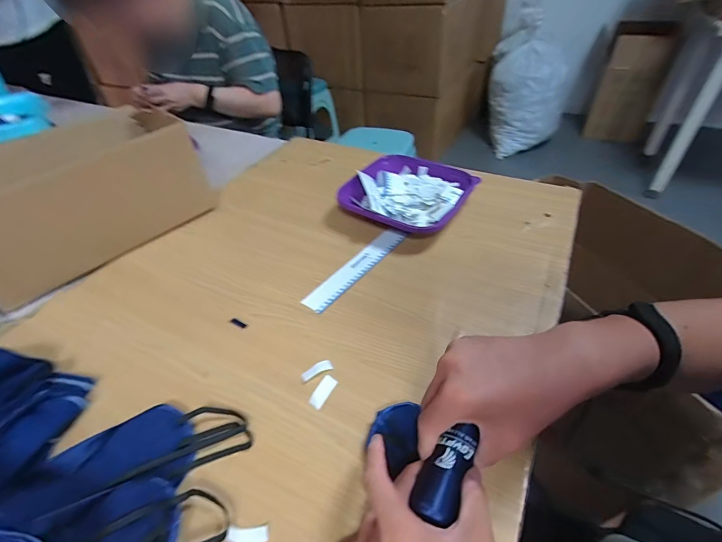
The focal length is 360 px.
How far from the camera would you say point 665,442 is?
23.13 inches

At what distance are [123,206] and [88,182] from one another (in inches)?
1.98

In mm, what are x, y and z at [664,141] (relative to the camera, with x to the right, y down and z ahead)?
(1827, -779, 2189)

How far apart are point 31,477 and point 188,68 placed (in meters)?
1.175

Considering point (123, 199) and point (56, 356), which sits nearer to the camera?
point (56, 356)

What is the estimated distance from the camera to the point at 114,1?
3.322ft

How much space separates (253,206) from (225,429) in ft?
1.282

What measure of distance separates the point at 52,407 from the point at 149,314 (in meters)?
0.139

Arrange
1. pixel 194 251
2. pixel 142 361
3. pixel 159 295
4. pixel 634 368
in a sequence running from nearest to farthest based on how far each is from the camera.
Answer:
pixel 634 368 < pixel 142 361 < pixel 159 295 < pixel 194 251

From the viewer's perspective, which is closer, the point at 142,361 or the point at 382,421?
the point at 382,421

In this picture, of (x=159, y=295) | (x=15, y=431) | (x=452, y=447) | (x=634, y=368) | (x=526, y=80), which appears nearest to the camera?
(x=634, y=368)

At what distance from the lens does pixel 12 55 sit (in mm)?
1320

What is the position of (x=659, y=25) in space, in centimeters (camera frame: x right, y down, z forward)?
(162.2, -133.8, 197.8)

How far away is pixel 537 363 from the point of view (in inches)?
10.07

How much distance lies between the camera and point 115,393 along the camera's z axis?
38.1cm

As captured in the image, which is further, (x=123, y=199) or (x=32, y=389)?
(x=123, y=199)

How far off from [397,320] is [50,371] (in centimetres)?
37.6

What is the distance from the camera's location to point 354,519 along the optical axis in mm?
292

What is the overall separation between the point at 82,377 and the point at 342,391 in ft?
0.908

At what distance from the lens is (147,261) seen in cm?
53.5

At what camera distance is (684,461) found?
0.586 meters

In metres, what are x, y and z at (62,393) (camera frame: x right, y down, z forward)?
(-0.298, 0.122, 0.363)

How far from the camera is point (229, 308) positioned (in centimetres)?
46.4
